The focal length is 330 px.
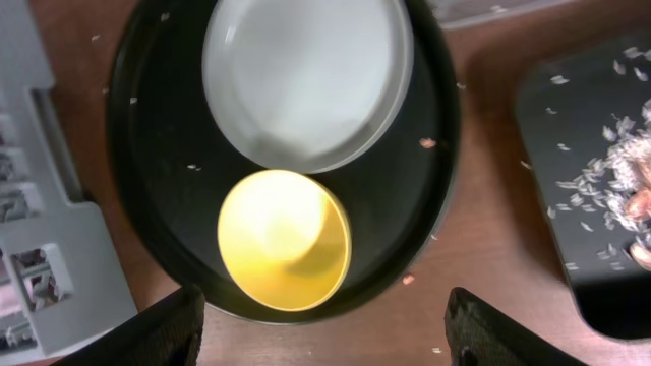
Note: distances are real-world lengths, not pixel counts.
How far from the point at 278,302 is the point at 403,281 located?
0.369 ft

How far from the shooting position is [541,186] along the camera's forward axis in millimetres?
244

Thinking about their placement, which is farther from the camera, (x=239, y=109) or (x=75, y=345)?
(x=75, y=345)

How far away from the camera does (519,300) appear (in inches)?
10.40

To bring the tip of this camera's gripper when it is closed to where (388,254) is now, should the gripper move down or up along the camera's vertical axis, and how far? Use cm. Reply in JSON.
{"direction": "down", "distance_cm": 2.9}

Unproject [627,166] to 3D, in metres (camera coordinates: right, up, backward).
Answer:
(0.213, 0.011, -0.229)

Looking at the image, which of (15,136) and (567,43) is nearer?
(567,43)

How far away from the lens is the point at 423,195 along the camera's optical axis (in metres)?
0.275

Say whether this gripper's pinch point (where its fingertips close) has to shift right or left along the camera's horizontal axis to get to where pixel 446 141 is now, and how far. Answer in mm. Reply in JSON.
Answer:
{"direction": "right", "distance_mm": 97}

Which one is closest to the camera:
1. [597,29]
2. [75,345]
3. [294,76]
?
[597,29]

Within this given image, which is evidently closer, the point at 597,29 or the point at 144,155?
the point at 597,29

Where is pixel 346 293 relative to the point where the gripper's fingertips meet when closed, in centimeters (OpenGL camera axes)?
(2.2, -6.8, -21.1)

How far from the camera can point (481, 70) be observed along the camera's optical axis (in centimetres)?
25.3

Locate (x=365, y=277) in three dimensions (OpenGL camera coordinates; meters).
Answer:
(0.039, -0.087, -0.300)

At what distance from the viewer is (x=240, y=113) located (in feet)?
1.045

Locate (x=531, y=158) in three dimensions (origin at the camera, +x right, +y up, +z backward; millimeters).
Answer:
(155, 18, -243)

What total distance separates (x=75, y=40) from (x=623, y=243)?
578mm

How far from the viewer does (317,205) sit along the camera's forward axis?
295 millimetres

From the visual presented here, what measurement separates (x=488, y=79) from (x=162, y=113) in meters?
0.321

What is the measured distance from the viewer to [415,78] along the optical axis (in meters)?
0.265

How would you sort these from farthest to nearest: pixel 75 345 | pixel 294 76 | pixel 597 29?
pixel 75 345 → pixel 294 76 → pixel 597 29

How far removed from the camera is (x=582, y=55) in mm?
229

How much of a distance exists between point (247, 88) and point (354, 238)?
17.3 centimetres

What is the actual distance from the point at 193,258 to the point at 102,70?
24.6 centimetres

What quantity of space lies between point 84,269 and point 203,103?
23.9 centimetres

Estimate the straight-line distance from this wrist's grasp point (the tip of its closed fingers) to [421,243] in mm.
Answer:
189

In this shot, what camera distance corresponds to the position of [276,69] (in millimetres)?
303
